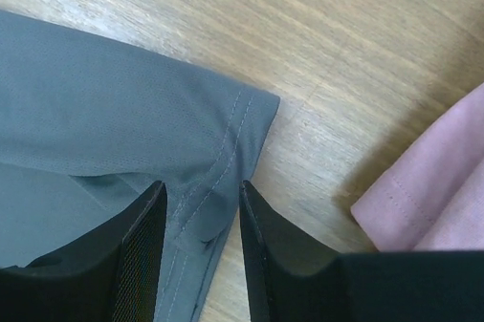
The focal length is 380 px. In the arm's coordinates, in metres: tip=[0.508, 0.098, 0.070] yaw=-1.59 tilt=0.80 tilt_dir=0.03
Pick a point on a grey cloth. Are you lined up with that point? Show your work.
Grey cloth: at (42, 123)
Spot straight below the gripper: (209, 171)
Offset right in the image ≈ -0.088 m
Offset up in the image ≈ 0.026 m
Image right, in the arm's axes = (cos(yaw), sin(yaw)) = (cos(-1.59), sin(-1.59)) = (-0.019, -1.000)
Image up, in the arm's axes = (-sin(yaw), cos(yaw)) = (1.000, -0.019)
Move = offset right × image right + offset up × image up = -0.088 × (-0.019, -1.000) + 0.026 × (1.000, -0.019) = (0.028, 0.088) m
Goal = tip + move = (0.508, 0.098) + (0.028, 0.088) = (0.536, 0.186) m
Distance to move = √(0.028² + 0.088²) = 0.092 m
Lined up (within 0.02 m)? 0.092 ≥ 0.02, so no
